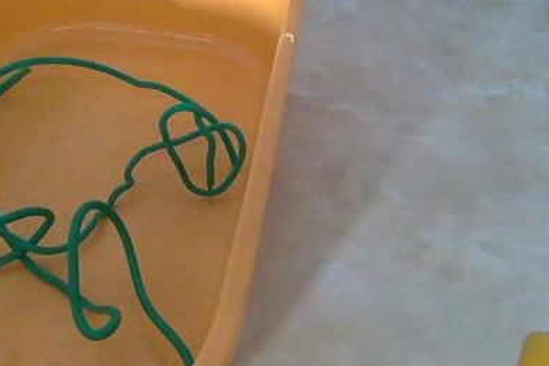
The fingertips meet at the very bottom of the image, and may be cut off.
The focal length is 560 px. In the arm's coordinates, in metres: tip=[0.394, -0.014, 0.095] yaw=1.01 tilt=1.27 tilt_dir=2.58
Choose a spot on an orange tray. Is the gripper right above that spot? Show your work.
Orange tray: at (257, 189)
Where the gripper would land: below the picture
Gap right in the picture ≈ 0.003 m
Gap up in the picture ≈ 0.055 m
Picture right, in the arm's axes = (cos(yaw), sin(yaw)) = (cos(1.01), sin(1.01)) = (0.532, 0.847)
Picture up, in the arm's axes = (-sin(yaw), cos(yaw)) = (-0.847, 0.532)
Move = gap right × picture right + gap up × picture up = 0.003 × (0.532, 0.847) + 0.055 × (-0.847, 0.532) = (-0.045, 0.032) m
Goal = tip + move = (0.394, -0.014) + (-0.045, 0.032) = (0.349, 0.018) m
Length of the move = √((-0.045)² + 0.032²) = 0.055 m
Lined up (within 0.02 m)? 0.055 ≥ 0.02, so no
